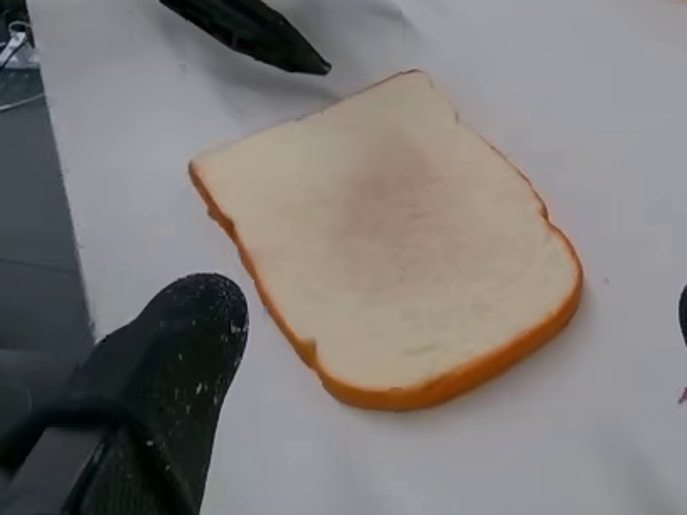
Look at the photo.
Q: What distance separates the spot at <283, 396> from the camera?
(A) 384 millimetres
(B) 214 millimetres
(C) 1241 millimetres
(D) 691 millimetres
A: B
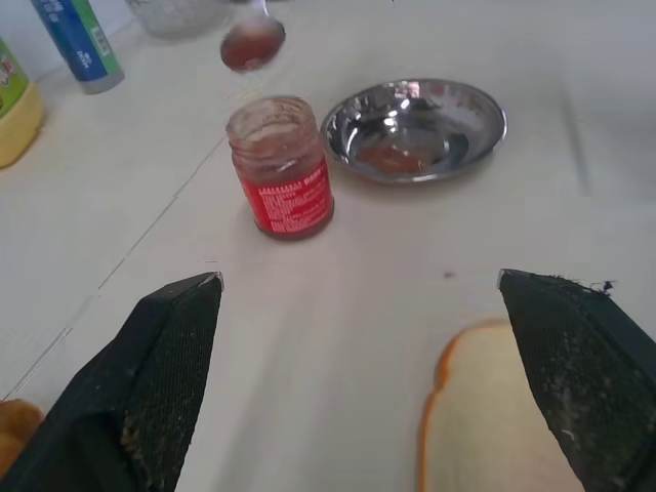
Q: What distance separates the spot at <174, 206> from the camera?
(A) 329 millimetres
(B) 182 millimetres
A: A
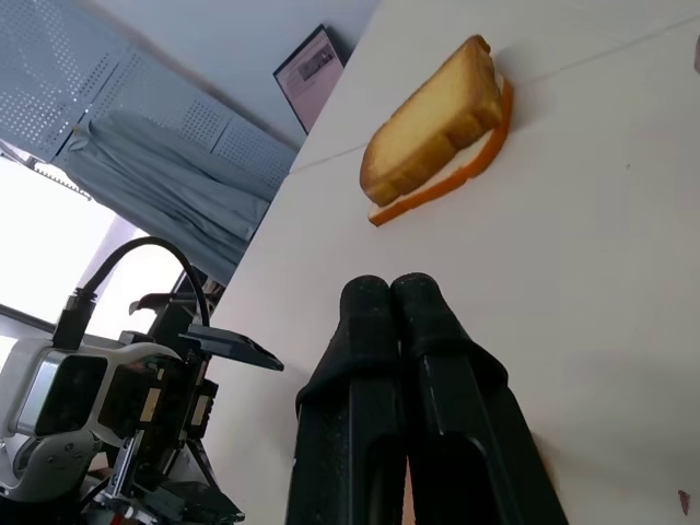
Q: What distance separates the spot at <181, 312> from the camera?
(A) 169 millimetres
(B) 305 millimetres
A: B
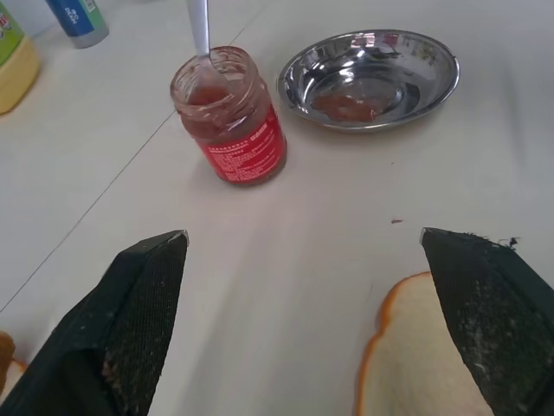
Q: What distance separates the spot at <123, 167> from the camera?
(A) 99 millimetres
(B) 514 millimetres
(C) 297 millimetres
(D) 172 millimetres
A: C
